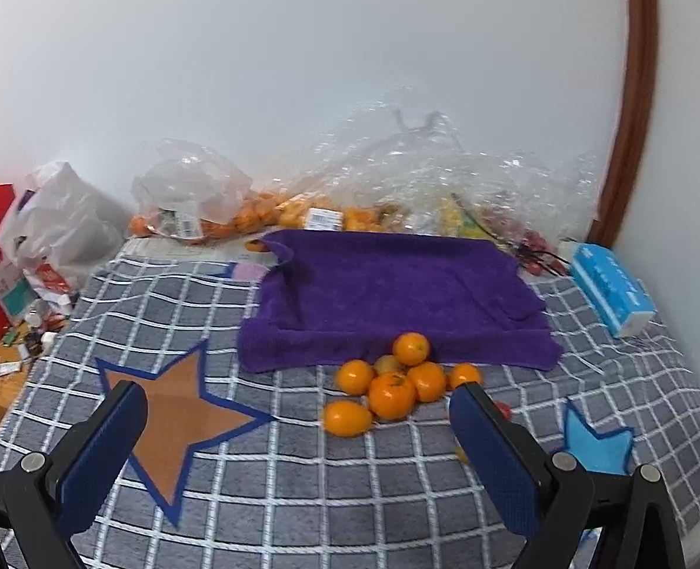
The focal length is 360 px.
Pixel (x=528, y=403) appears at a camera distance of 0.34 meters.
The z-distance from the camera to pixel (x=275, y=140) is 0.56 meters.
From where the picture was taken, pixel (x=150, y=183) is about 0.36 meters away.
The range from the camera to pixel (x=278, y=246) is 0.45 meters.
The distance between the lens and pixel (x=251, y=552) is 0.20 meters.
